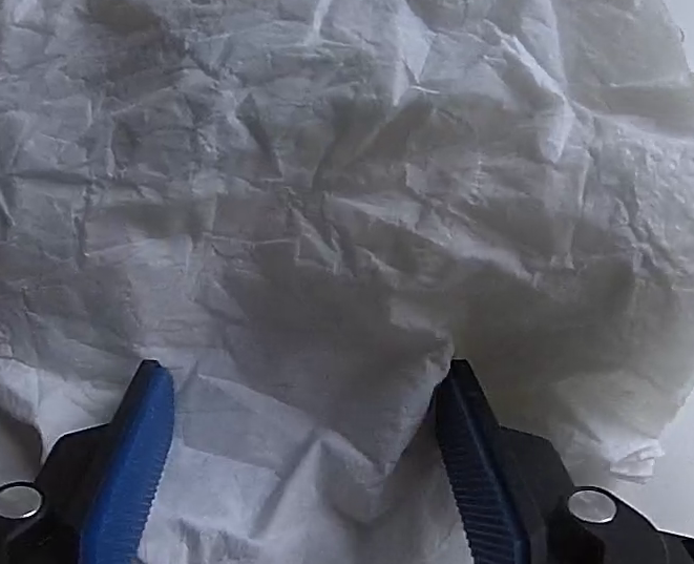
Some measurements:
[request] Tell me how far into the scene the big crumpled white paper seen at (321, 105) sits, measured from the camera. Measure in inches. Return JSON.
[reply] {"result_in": 3.9}
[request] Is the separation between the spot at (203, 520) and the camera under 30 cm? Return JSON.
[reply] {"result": true}
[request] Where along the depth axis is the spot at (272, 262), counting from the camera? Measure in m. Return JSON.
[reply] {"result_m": 0.103}
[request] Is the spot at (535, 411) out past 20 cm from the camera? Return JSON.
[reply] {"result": false}
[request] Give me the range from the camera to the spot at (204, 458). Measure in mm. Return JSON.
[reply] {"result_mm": 109}
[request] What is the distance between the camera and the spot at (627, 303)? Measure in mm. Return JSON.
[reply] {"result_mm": 95}
